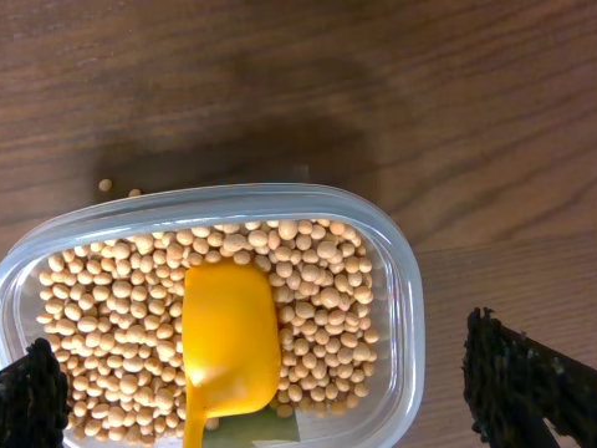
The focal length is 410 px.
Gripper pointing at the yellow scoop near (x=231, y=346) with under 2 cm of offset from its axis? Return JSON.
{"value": false}
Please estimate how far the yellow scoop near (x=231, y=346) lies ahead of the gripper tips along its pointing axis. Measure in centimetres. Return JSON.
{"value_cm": 5.0}
